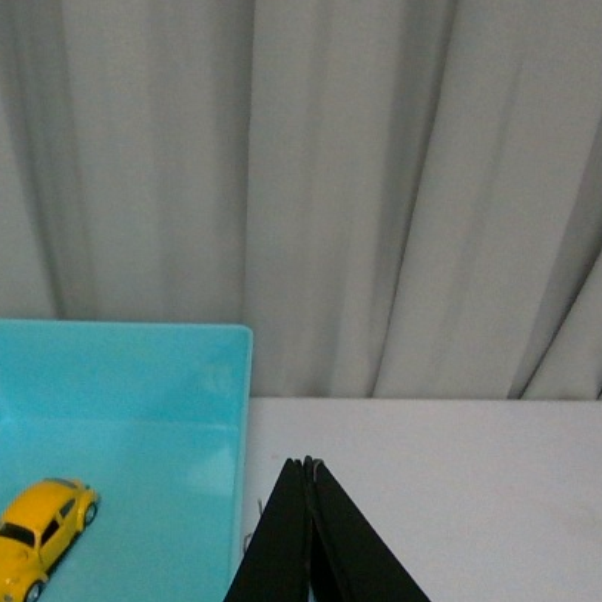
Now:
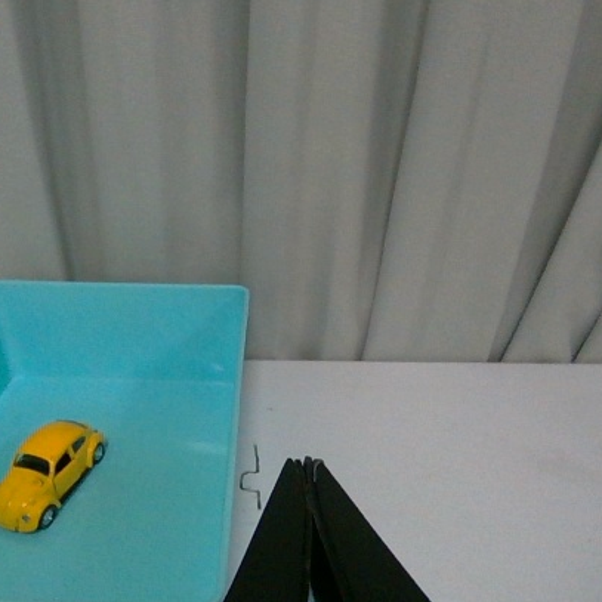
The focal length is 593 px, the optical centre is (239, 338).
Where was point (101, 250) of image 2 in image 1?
[93, 285]
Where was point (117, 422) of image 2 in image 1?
[111, 473]
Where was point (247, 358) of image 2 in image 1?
[251, 399]
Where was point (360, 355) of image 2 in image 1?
[371, 393]
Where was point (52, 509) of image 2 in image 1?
[38, 585]
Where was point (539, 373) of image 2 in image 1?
[563, 411]
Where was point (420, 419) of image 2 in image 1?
[438, 467]
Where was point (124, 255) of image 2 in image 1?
[118, 290]
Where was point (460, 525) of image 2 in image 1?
[486, 598]
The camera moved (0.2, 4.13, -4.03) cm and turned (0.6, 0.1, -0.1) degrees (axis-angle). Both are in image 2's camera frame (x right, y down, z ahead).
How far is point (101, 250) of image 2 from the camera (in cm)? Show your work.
Same point in image 1: (93, 285)
Lens distortion: small
With the camera's turn undone = (93, 285) rotated by (-0.6, -0.1, 0.1) degrees = (92, 291)
Disparity in y = 291 - 250 = 41 px
Pixels from centre = 291 - 338 = -47 px
Depth = (focal length · move down - pixels from centre · move ahead) / disparity = (593 · 4.13 - (-47) · (-4.03)) / 41 = (2449.09 - 189.41) / 41 = 2259.68 / 41 = 55.1 cm
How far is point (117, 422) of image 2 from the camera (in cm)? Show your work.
Same point in image 1: (111, 473)
Lens distortion: small
With the camera's turn undone = (111, 473) rotated by (-0.6, -0.1, 0.1) degrees = (109, 479)
Disparity in y = 479 - 422 = 57 px
Pixels from centre = 479 - 338 = 141 px
Depth = (focal length · move down - pixels from centre · move ahead) / disparity = (593 · 4.13 - 141 · (-4.03)) / 57 = (2449.09 - (-568.23)) / 57 = 3017.32 / 57 = 52.9 cm
